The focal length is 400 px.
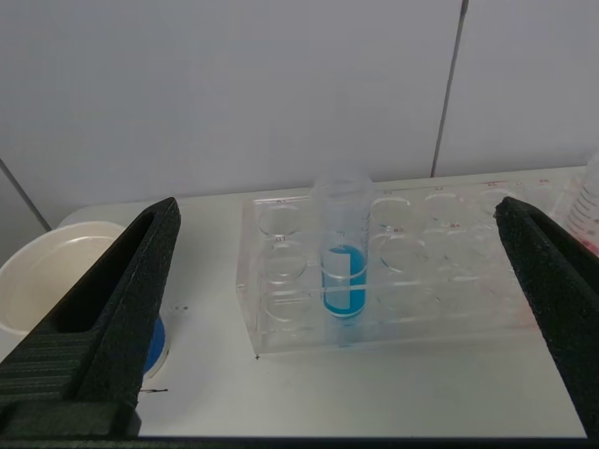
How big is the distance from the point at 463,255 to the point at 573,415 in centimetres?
12.3

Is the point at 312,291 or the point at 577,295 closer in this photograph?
the point at 577,295

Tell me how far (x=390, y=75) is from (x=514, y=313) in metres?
0.210

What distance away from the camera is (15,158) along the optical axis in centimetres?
38.1

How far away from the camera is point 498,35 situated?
0.314 metres

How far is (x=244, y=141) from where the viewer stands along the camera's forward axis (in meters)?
0.374

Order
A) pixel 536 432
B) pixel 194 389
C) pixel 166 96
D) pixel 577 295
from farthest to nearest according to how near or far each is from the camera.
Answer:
pixel 166 96
pixel 194 389
pixel 536 432
pixel 577 295

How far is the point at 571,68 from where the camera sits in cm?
33.8

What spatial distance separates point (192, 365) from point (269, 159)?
19.8cm

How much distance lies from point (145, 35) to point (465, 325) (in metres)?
0.320

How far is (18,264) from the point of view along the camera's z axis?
245 millimetres

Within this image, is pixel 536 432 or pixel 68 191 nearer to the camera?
pixel 536 432

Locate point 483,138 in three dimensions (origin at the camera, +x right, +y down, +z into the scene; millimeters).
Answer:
(178, -84, 385)

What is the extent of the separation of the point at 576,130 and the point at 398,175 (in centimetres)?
17.7

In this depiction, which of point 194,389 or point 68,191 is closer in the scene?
point 194,389

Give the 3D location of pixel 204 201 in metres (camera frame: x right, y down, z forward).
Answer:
(-0.098, -0.025, 0.421)

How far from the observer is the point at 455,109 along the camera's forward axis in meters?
0.360

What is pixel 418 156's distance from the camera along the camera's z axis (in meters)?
0.395

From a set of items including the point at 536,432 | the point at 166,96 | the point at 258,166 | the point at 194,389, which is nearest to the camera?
the point at 536,432

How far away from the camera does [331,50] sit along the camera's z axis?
316 millimetres

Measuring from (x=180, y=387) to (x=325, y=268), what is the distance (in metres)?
0.134

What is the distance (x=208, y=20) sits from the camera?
296mm

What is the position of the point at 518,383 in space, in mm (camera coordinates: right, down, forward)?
(143, 103, 258)
